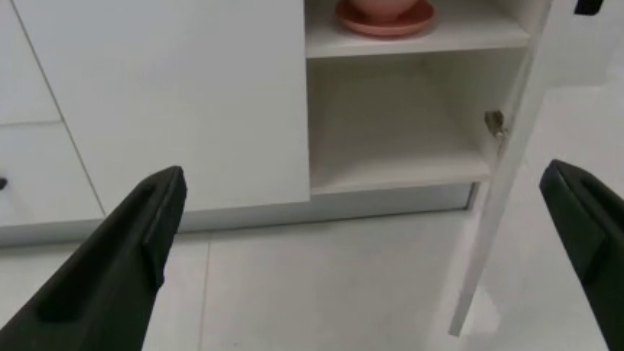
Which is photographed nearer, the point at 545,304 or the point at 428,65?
the point at 545,304

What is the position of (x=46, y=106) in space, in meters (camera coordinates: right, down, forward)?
(-0.407, -0.105, 0.749)

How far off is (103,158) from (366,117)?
0.551 m

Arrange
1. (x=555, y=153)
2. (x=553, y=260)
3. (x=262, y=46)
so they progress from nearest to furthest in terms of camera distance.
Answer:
(x=262, y=46) < (x=553, y=260) < (x=555, y=153)

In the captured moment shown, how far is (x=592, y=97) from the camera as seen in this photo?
4.478 feet

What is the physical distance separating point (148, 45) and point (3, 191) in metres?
0.394

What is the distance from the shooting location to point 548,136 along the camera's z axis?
4.013 ft

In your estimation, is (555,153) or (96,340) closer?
(96,340)

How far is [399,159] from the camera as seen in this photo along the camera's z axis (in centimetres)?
97.6

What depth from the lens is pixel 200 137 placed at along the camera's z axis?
805mm

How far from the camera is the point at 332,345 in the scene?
78.2cm

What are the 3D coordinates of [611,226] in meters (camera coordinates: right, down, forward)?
(0.065, 0.011, 0.098)

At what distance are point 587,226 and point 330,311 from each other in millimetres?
769

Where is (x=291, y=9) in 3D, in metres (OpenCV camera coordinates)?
(-0.029, -0.239, 0.701)

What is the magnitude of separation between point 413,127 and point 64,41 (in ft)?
2.230

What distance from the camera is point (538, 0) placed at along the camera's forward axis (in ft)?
2.425

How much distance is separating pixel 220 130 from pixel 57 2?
0.929ft

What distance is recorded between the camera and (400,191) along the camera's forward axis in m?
0.979

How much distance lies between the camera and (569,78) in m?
1.438

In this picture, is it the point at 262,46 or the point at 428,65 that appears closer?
the point at 262,46

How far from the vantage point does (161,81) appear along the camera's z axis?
74.0cm

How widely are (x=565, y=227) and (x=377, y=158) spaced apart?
0.870 metres

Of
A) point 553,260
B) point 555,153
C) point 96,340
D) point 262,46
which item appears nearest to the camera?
point 96,340
